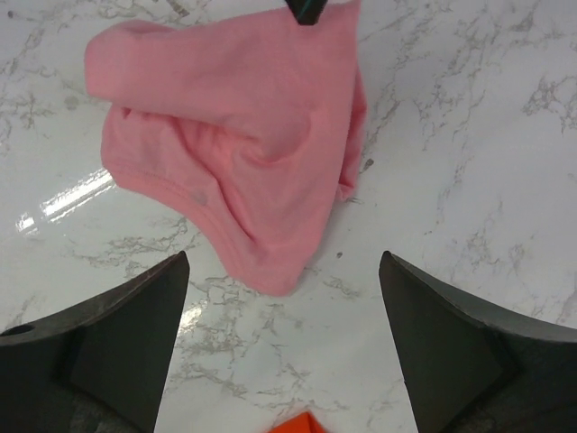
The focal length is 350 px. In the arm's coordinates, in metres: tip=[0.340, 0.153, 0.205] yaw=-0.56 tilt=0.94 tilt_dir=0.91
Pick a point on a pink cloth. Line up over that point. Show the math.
Pink cloth: at (235, 124)
Spot straight below the gripper: (259, 253)
Gap right in the image ≈ -0.021 m
Gap up in the image ≈ 0.103 m
Image right, in the arm's axes = (cos(yaw), sin(yaw)) = (cos(-0.56), sin(-0.56)) = (0.847, -0.531)
Image up, in the arm's axes = (-sin(yaw), cos(yaw)) = (0.531, 0.847)
Move = gap right · image right + gap up · image up = -0.021 · (0.847, -0.531) + 0.103 · (0.531, 0.847) = (0.037, 0.098) m
Target = tip + move = (0.340, 0.153) + (0.037, 0.098) = (0.377, 0.251) m
Distance to move = √(0.037² + 0.098²) = 0.105 m
Lined up already (within 0.02 m)? 0.105 ≥ 0.02, so no
